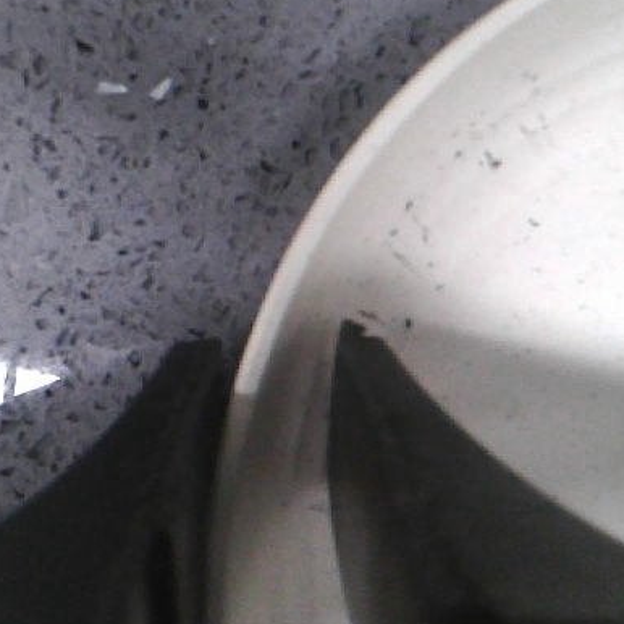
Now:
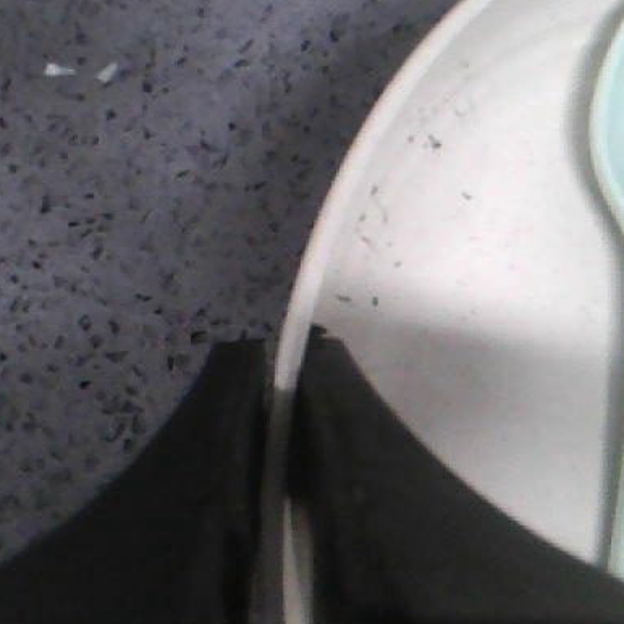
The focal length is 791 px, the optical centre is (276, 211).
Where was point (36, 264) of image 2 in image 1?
[84, 295]
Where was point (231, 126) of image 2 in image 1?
[295, 145]
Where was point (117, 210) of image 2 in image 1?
[169, 238]
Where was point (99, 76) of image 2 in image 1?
[152, 94]
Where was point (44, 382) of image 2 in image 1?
[91, 421]
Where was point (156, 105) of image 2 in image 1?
[212, 124]
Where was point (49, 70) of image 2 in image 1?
[100, 88]
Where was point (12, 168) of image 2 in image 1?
[60, 194]
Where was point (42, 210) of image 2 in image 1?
[91, 238]
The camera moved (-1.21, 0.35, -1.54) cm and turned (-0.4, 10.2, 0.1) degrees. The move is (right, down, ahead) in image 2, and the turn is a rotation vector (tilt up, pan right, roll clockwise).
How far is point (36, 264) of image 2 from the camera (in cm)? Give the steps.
In image 1: (84, 295)
Lens distortion: small
Without the rotation = (84, 295) rotated by (0.4, -10.2, -0.1) degrees = (-73, 295)
Shift in x = -73 − 36 = -109 px
Pixels from centre = -73 − 276 = -349 px
Depth = (focal length × move right − pixels from centre × move ahead) / shift = (791 × (-1.21) − (-349) × (-1.54)) / (-109) = (-957.11 − 537.46) / (-109) = -1494.57 / (-109) = 13.7 cm
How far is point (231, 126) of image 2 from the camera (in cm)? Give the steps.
In image 1: (295, 145)
Lens distortion: small
Without the rotation = (295, 145) rotated by (0.4, -10.2, -0.1) degrees = (153, 139)
Shift in x = 153 − 231 = -78 px
Pixels from centre = 153 − 276 = -123 px
Depth = (focal length × move right − pixels from centre × move ahead) / shift = (791 × (-1.21) − (-123) × (-1.54)) / (-78) = (-957.11 − 189.42) / (-78) = -1146.53 / (-78) = 14.7 cm
